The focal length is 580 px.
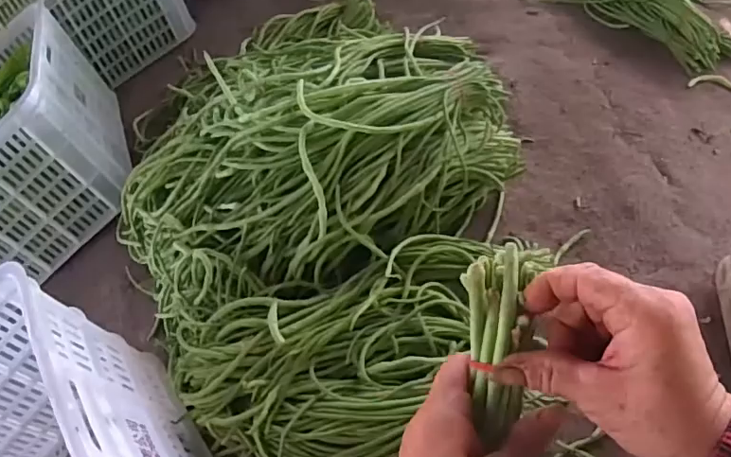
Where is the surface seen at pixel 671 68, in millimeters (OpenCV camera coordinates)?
(512, -310, 907)

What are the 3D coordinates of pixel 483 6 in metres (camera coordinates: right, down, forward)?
(0.203, -0.442, 1.073)

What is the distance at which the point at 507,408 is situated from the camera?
0.275m

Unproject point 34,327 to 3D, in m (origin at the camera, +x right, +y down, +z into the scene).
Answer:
(-0.352, 0.077, 0.534)

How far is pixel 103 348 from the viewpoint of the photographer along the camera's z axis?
68.9cm

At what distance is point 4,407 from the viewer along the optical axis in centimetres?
69.7

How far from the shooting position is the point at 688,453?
0.212m

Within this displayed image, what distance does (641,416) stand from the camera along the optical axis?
221 millimetres

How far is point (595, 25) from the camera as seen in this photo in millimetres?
993

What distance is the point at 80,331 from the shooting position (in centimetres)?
65.3

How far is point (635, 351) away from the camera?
22.6cm

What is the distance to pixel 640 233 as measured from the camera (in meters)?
0.763
